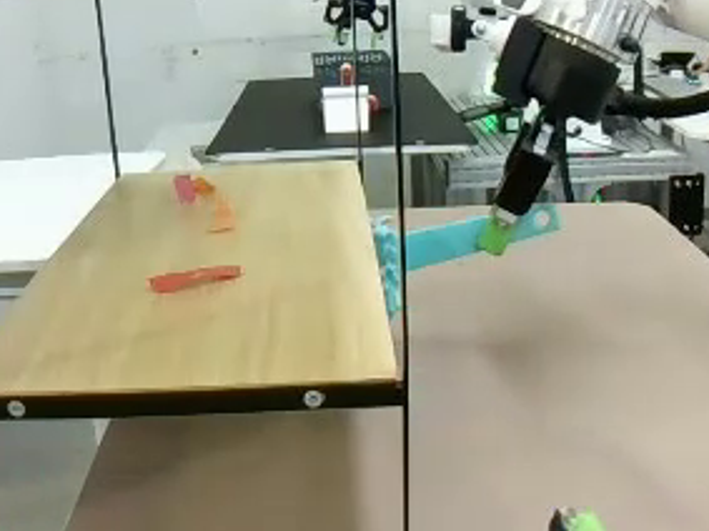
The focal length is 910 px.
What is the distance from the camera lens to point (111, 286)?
47.6 centimetres

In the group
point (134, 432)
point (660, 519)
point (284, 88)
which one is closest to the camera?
point (660, 519)

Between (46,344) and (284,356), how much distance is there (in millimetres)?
115

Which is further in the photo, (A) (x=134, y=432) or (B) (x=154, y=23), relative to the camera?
(B) (x=154, y=23)

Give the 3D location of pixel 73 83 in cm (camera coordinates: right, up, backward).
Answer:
(-116.1, 76.9, -363.0)

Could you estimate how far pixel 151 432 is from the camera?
64.2cm

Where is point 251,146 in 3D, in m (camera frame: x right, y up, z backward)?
(-0.224, 0.264, -1.997)

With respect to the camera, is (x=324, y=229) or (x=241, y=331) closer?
(x=241, y=331)

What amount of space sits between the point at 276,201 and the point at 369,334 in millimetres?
234

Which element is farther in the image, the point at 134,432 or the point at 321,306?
the point at 134,432

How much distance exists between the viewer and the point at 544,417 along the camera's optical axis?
65.3 centimetres

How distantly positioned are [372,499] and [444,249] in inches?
9.68

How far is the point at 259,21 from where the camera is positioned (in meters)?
3.585

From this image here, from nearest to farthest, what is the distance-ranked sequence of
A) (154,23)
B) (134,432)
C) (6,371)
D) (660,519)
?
(6,371) → (660,519) → (134,432) → (154,23)

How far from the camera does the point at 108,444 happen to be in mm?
621

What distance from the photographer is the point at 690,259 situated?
3.152 ft

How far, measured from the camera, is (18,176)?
1.450 metres

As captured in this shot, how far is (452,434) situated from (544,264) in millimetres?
377

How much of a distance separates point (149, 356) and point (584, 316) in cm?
52.7

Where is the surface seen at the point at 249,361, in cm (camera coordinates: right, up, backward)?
(-4.5, -4.1, -38.6)

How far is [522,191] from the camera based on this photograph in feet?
2.233

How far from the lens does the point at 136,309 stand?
1.463ft

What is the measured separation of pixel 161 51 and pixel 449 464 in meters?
3.278
